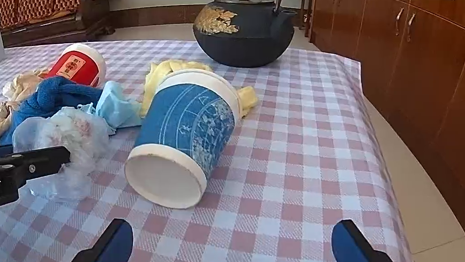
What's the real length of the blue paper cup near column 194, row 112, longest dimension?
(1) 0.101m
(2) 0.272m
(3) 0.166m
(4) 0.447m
(1) 0.101m
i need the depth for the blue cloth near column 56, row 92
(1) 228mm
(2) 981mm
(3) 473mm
(1) 228mm
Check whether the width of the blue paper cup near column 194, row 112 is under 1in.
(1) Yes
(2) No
(2) No
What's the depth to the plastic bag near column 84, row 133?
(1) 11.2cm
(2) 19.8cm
(2) 19.8cm
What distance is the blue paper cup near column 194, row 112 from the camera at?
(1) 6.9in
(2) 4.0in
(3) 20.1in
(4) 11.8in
(1) 6.9in
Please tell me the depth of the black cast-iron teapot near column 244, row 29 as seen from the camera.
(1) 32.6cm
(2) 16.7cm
(1) 32.6cm
